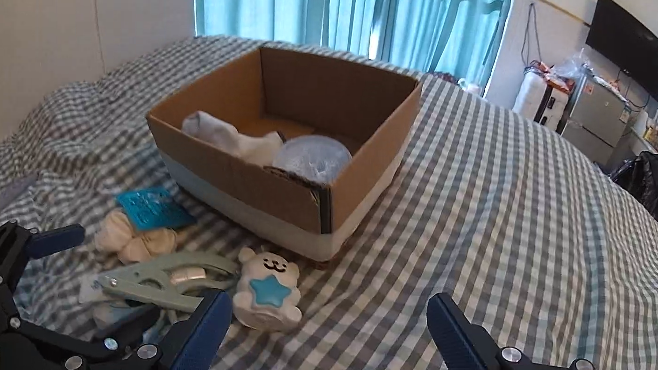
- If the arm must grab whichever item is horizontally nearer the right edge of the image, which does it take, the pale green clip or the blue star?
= the blue star
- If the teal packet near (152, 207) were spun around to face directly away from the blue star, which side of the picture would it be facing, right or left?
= left
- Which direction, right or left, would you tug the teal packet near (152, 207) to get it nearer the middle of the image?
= right
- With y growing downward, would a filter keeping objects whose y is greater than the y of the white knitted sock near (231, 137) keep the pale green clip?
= yes
